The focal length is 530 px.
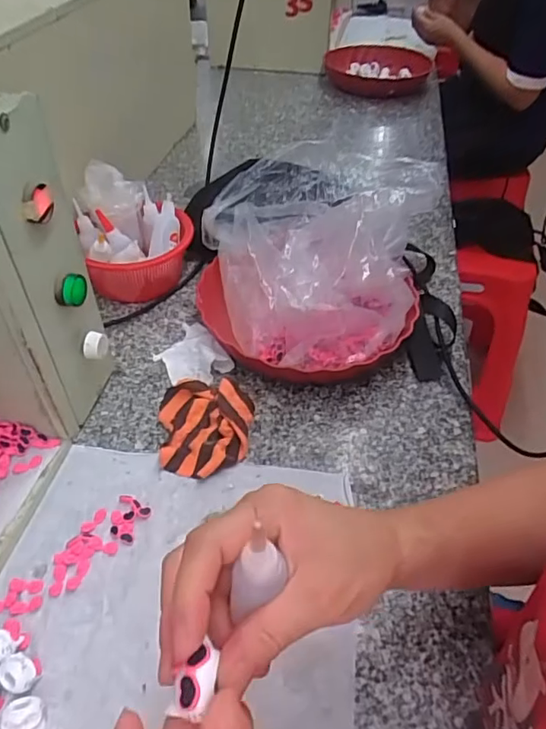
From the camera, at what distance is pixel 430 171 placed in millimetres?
691

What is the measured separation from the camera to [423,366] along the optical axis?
643 millimetres

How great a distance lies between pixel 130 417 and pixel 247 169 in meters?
0.342

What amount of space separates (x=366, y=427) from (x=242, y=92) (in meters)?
0.888

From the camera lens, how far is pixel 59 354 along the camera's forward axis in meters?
0.498

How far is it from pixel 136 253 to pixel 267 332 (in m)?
0.178

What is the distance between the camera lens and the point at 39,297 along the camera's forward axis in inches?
18.06

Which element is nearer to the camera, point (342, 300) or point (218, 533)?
point (218, 533)

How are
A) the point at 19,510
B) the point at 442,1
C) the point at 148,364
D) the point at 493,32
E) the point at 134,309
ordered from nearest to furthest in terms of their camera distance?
the point at 19,510
the point at 148,364
the point at 134,309
the point at 493,32
the point at 442,1

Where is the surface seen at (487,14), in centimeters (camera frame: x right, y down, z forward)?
(49.6, -80.9, 123.9)

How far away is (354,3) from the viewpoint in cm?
169.1

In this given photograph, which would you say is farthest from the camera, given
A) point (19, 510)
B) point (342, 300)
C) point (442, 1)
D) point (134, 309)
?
point (442, 1)

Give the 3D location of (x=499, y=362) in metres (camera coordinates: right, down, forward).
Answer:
(0.538, -0.005, 1.271)

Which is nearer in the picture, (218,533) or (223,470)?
(218,533)

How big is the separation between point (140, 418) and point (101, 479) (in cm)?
7.6

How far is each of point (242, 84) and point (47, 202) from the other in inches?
35.38

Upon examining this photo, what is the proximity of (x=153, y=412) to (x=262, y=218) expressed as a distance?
0.280 m

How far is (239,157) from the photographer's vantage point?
0.964 m

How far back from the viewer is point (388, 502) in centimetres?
47.4

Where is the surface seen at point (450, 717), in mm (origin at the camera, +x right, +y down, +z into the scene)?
(120, 238, 360)

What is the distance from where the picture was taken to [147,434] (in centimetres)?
52.5

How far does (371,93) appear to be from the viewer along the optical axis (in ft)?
3.789

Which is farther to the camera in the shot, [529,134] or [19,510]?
[529,134]
